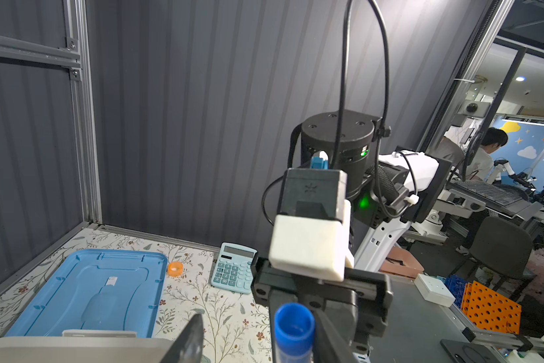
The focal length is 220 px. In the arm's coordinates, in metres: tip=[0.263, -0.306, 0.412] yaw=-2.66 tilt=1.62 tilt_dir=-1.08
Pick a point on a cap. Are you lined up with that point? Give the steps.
Cap: pixel (294, 329)
Spot straight below the gripper: below the picture
Offset right in the picture ≈ 0.016 m
Offset up in the picture ≈ -0.002 m
Picture right, in the arm's axes = (cos(yaw), sin(yaw)) = (cos(-2.66), sin(-2.66)) = (-0.886, -0.463)
Picture up, in the arm's axes = (-sin(yaw), cos(yaw)) = (0.463, -0.886)
Move = offset right × picture right + offset up × picture up = 0.016 × (-0.886, -0.463) + (-0.002) × (0.463, -0.886) = (-0.015, -0.006) m
Target = tip + move = (0.263, -0.306) + (-0.015, -0.006) = (0.248, -0.312) m
Distance to move = √((-0.015)² + (-0.006)²) = 0.016 m
Lined up (within 0.02 m)? 0.016 < 0.02, so yes
